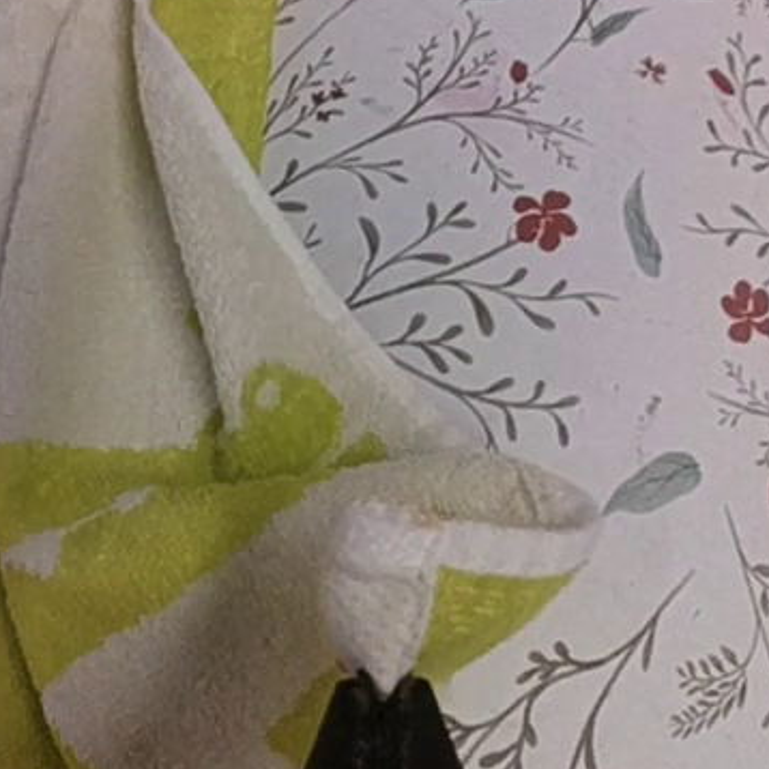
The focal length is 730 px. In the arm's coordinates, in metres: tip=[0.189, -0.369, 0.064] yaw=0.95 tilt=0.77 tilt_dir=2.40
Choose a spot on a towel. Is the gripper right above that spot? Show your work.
Towel: at (82, 484)
Where the gripper would land: (351, 656)
Offset right in the picture ≈ -0.060 m
Offset up in the picture ≈ 0.036 m
Picture right, in the arm's axes = (cos(yaw), sin(yaw)) = (cos(0.95), sin(0.95)) = (0.582, 0.813)
Picture up, in the arm's axes = (-sin(yaw), cos(yaw)) = (-0.813, 0.582)
Move = offset right × picture right + offset up × picture up = -0.060 × (0.582, 0.813) + 0.036 × (-0.813, 0.582) = (-0.064, -0.028) m
Target = tip + move = (0.189, -0.369) + (-0.064, -0.028) = (0.125, -0.397) m
Distance to move = √((-0.064)² + (-0.028)²) = 0.070 m
Lined up (within 0.02 m)? 0.070 ≥ 0.02, so no
